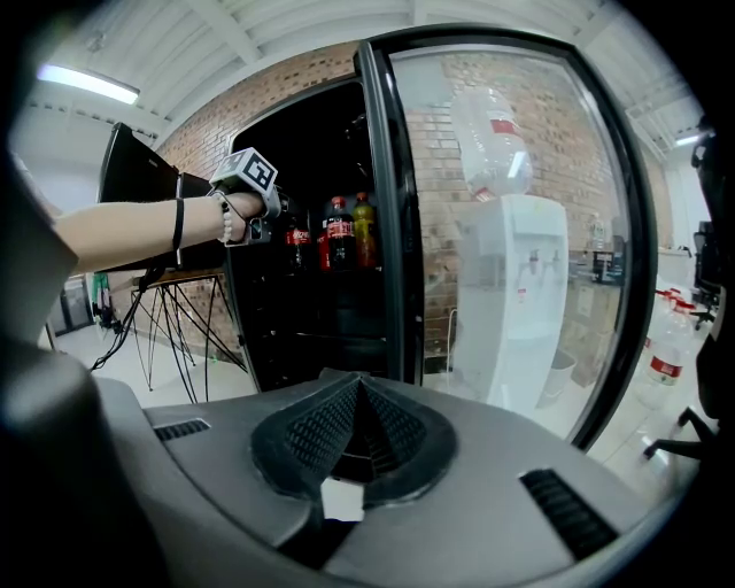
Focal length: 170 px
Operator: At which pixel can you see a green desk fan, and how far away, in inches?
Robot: The camera can't see the green desk fan from here.
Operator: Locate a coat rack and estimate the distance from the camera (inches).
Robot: I don't see the coat rack anywhere in the frame.
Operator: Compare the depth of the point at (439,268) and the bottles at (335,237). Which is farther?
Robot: Farther: the point at (439,268)
